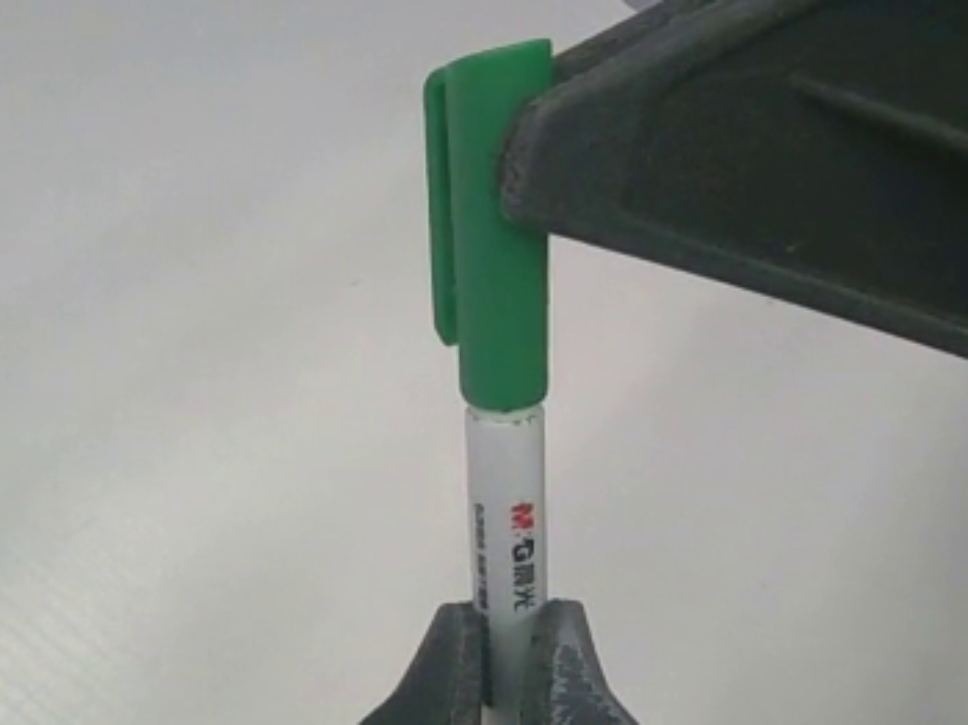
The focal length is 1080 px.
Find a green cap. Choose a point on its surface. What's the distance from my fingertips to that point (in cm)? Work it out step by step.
Where the fingertips would meet: at (515, 628), depth ≈ 14.8 cm
Green cap: at (490, 264), depth ≈ 12.2 cm
Ahead = object depth - fingertip depth = 12.2 - 14.8 = -2.6 cm
Right of the fingertips ≈ -0.1 cm
Down from the fingertips ≈ -4.5 cm
Total distance = sqrt(ahead^2 + right^2 + down^2) = sqrt((-2.6)^2 + (-0.1)^2 + (-4.5)^2) = 5.2 cm
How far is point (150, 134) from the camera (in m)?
0.42
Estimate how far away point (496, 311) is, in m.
0.12
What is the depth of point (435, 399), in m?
0.40
